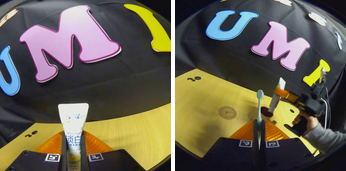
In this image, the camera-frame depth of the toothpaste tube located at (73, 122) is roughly 0.116 m.
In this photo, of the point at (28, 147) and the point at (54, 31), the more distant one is the point at (28, 147).
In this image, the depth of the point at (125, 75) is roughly 0.282 m.
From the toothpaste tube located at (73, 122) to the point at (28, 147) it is 0.499 m.
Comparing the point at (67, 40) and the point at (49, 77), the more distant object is the point at (49, 77).
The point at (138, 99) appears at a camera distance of 0.315 m.
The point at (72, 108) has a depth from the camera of 0.124 m.
